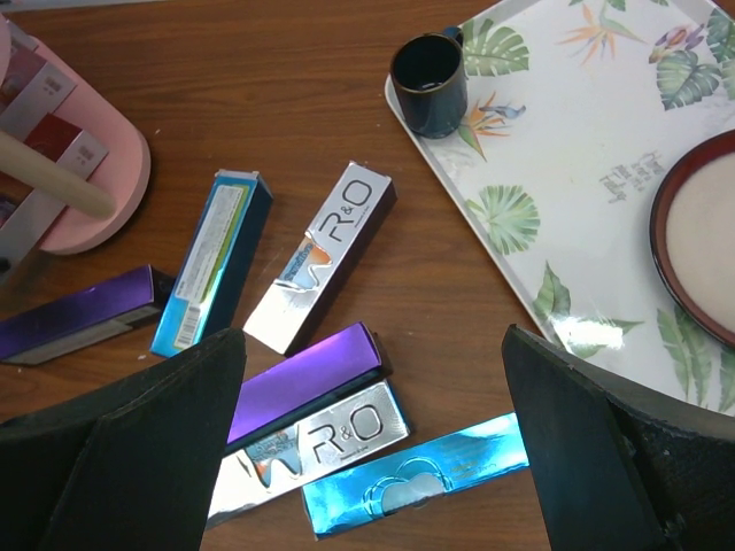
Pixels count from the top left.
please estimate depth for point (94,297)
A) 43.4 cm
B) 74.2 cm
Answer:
A
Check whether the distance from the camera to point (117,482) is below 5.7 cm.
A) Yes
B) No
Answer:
B
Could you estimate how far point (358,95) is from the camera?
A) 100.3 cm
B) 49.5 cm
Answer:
B
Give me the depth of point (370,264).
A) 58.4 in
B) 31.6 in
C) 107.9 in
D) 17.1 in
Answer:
D
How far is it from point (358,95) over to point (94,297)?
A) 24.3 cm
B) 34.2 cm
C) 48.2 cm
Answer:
B
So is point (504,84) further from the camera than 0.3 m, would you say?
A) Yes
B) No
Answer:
A
